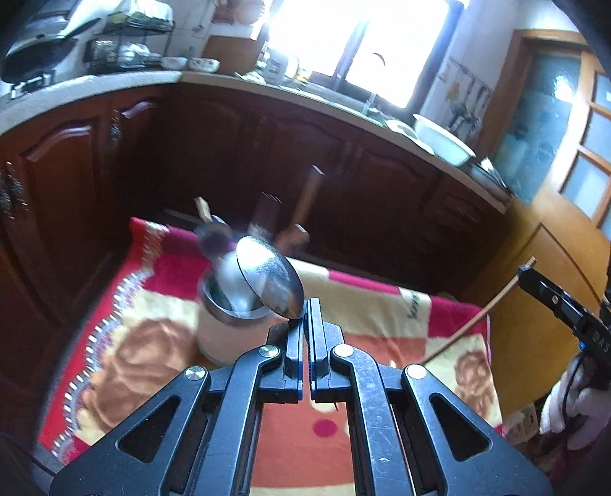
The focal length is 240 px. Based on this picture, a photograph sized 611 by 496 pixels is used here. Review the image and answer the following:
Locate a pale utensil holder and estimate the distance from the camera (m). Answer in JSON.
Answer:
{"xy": [225, 328], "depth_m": 0.222}

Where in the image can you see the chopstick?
(471, 322)

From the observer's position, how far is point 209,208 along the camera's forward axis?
3.635 ft

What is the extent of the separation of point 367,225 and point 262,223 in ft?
2.956

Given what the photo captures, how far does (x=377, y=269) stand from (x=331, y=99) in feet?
3.401

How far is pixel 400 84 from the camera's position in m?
1.135

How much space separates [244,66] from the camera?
1.046 metres

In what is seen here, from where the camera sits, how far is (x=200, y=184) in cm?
101.9

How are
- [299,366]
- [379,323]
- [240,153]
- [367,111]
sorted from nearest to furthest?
[299,366] < [379,323] < [240,153] < [367,111]

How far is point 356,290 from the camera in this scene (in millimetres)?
411

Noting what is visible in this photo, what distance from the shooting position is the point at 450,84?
3.282ft

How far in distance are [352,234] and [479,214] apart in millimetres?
699

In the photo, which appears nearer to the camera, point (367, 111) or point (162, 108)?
point (162, 108)

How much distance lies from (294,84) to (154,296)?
127.7 centimetres

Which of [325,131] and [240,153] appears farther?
[240,153]

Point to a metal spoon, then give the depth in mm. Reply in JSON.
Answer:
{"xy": [269, 277], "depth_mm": 100}

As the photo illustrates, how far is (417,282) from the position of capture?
1278 millimetres

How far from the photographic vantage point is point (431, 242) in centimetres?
109.7

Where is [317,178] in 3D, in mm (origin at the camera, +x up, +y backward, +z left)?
(66, -209, -14)

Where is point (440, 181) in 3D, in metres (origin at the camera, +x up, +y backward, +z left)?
(0.306, -0.892, -0.619)
